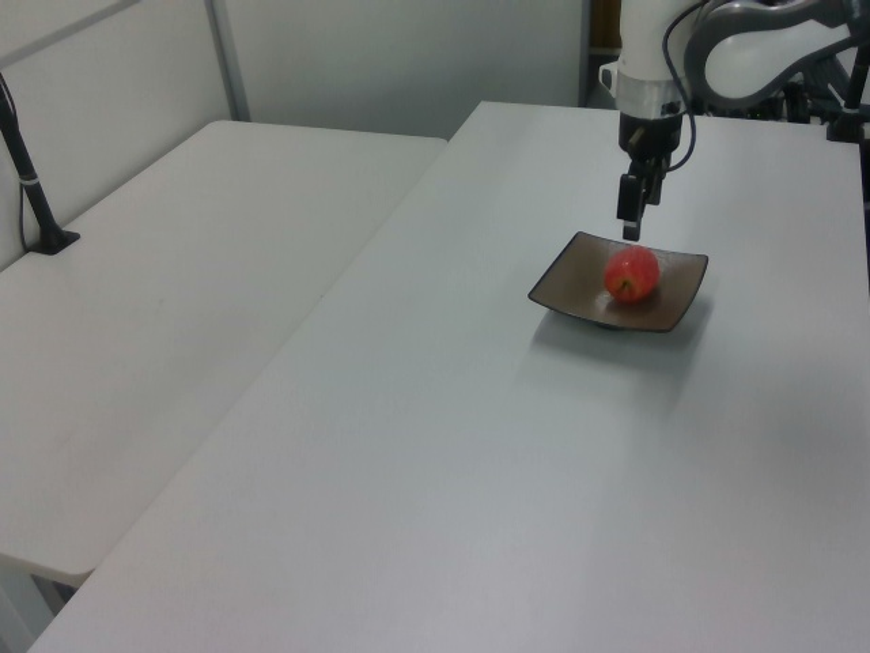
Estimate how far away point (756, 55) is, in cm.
81.0
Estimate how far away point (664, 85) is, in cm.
94.3
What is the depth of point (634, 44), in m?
0.928
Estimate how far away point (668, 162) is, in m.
1.116
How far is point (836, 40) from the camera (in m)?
0.796
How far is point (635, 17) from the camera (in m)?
0.908
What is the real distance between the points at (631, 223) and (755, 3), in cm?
30.8
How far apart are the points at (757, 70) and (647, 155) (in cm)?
20.7
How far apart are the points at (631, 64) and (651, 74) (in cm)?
2.7
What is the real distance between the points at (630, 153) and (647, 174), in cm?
3.6
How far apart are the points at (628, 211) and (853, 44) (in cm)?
31.8
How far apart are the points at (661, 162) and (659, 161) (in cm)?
0.2
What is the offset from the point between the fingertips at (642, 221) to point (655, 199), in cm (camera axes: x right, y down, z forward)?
2.4, -3.2, 2.0
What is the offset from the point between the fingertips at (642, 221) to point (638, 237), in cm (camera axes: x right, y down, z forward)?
-1.5, 2.6, -4.0
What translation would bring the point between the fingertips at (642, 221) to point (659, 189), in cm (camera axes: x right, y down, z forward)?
2.6, -4.3, 0.8
